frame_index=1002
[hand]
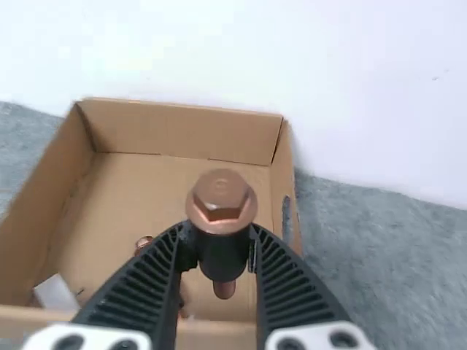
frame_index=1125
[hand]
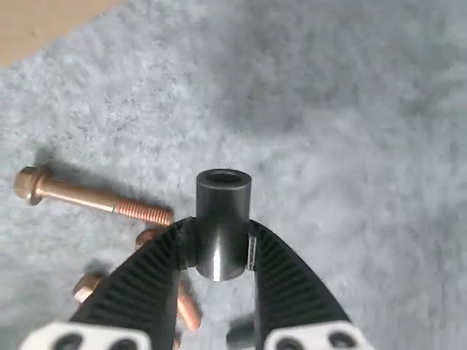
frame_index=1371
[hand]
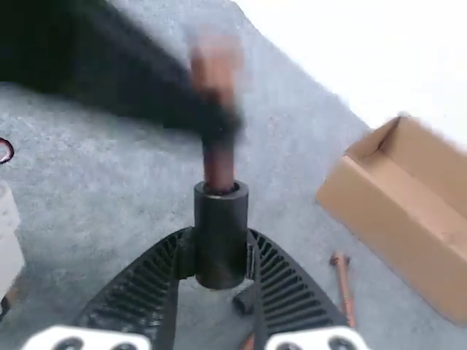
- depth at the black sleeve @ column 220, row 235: 11 cm
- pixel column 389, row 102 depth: 51 cm
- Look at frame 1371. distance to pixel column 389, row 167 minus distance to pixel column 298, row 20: -13 cm
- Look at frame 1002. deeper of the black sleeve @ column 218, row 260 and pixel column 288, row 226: Pixel column 288, row 226
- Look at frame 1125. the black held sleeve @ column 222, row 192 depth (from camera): 11 cm
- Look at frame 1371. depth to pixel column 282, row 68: 58 cm
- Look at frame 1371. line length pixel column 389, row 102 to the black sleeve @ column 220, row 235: 48 cm
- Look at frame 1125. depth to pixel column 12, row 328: 21 cm
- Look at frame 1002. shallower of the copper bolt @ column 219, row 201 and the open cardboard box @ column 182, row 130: The copper bolt
